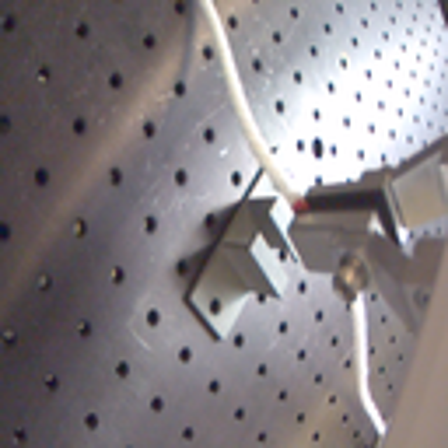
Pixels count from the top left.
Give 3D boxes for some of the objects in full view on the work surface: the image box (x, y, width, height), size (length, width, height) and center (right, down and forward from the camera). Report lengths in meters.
grey metal bracket: [189, 175, 105, 165], [0.070, 0.034, 0.029], [0.017, 0.015, 0.195] m

